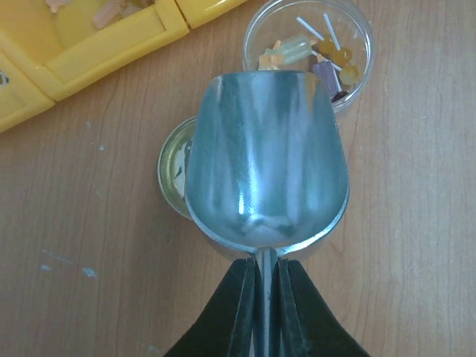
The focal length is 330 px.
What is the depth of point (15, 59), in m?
0.227
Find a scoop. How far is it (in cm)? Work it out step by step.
Position in the image: (266, 174)
Endpoints: (191, 215), (341, 215)
Size in pixels = 341 - 191 = 150 px
True size ≈ 4.8 cm
Distance from the camera = focal length × true size / size in pixels = 330 × 4.8 / 150 = 10.6 cm
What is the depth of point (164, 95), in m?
0.275
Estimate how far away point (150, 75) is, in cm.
27.9
